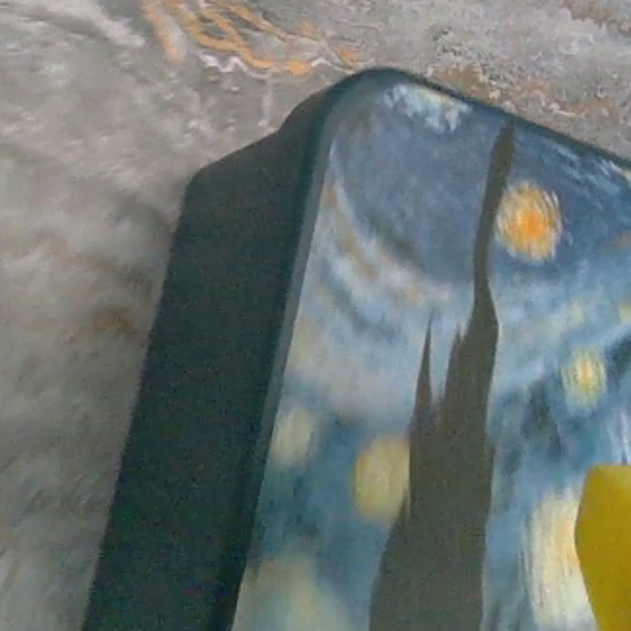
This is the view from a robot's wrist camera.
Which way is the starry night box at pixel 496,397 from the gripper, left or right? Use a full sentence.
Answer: To line up with the starry night box at pixel 496,397, the gripper must shift right.
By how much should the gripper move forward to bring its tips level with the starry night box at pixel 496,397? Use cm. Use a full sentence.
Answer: The fingertips would draw level with the starry night box at pixel 496,397 after a forward move of 2.7 centimeters.
